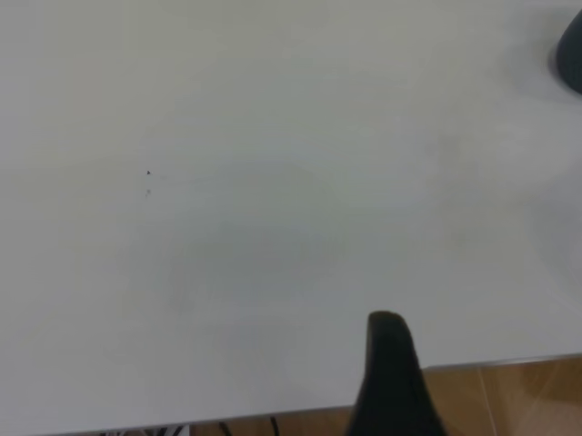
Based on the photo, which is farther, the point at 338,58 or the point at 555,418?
the point at 555,418

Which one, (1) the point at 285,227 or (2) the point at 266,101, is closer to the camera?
(1) the point at 285,227

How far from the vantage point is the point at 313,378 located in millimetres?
467

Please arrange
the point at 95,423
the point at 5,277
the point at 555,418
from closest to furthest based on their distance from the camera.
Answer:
the point at 95,423 → the point at 5,277 → the point at 555,418

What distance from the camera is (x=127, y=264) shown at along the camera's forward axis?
1.659 feet

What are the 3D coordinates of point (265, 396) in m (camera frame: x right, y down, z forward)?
(-0.026, 0.142, 0.460)

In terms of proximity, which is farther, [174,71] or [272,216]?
[174,71]

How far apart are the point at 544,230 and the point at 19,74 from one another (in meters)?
0.554

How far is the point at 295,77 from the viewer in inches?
23.62

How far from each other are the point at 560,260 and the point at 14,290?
492 mm

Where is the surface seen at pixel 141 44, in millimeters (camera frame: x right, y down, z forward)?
(-170, -198, 614)

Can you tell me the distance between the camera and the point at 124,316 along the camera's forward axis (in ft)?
1.594

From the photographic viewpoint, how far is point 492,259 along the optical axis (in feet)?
1.693

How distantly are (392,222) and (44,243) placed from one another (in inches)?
12.69

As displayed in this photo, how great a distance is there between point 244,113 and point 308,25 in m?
0.139

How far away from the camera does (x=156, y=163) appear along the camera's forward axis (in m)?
0.551

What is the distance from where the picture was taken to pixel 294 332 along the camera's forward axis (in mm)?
483

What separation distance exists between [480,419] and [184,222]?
3.102 feet

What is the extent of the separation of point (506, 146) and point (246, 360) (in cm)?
33.5

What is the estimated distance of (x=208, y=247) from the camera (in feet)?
1.689

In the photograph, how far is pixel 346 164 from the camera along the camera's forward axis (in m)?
0.556

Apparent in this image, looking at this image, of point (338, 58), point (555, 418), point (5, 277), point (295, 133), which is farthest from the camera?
point (555, 418)

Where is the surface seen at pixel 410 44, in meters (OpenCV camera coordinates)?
(0.126, -0.200, 0.622)
